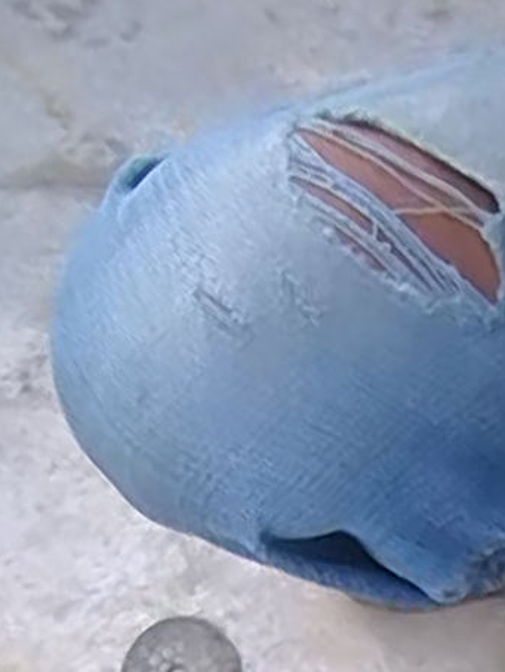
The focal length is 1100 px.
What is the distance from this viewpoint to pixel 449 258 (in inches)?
10.63

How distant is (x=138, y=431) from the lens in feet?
0.861

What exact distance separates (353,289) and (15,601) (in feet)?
1.653

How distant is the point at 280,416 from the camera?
25.2cm

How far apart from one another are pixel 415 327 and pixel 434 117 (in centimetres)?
6.4

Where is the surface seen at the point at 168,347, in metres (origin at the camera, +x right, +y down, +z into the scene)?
(-0.019, 0.003, 0.254)

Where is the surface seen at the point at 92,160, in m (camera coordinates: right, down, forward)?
(-0.121, -0.134, 0.859)

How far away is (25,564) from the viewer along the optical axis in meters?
0.709

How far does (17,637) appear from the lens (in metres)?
0.686

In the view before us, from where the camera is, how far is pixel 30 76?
893 millimetres

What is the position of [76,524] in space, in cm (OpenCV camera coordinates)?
(-11.2, 12.2, 72.0)

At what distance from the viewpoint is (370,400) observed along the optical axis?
25.8 cm

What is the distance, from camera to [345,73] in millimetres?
868

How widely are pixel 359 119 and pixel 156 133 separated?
0.597 meters

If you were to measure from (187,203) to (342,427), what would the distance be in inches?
2.61

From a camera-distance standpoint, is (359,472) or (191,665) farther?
(191,665)

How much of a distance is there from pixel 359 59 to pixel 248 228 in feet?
2.138

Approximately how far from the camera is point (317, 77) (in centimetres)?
87.9

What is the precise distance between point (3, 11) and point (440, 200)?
734mm
